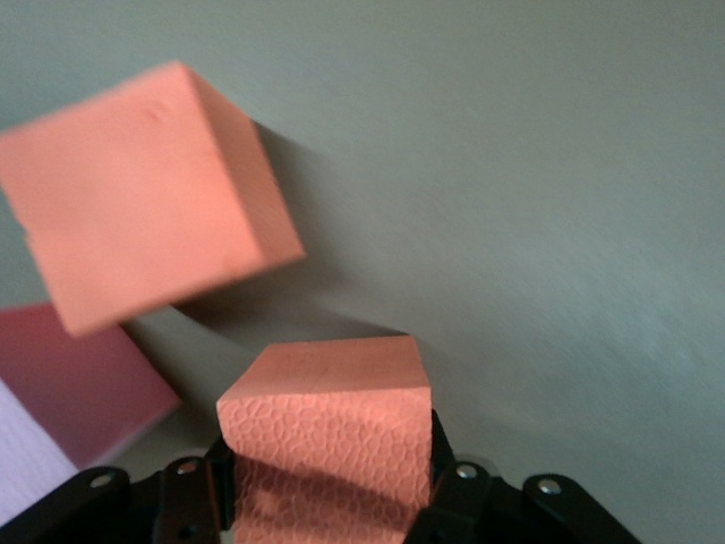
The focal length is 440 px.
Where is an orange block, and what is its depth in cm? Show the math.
Location: (142, 192)
Opposite edges: (103, 93), (184, 299)
Span in the image = sqrt((184 - 103)^2 + (299 - 93)^2) = 221 px
True span: about 6.1 cm
Depth = focal length * true span / span in the image = 440 * 6.1 / 221 = 12.1 cm
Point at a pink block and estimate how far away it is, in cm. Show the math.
Location: (92, 390)
Opposite edges: (22, 308), (132, 440)
Span in the image = sqrt((132 - 22)^2 + (440 - 308)^2) = 172 px
True span: about 5.8 cm
Depth = focal length * true span / span in the image = 440 * 5.8 / 172 = 14.8 cm
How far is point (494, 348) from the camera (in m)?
0.181
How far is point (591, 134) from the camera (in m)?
0.173
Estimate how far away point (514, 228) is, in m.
0.177
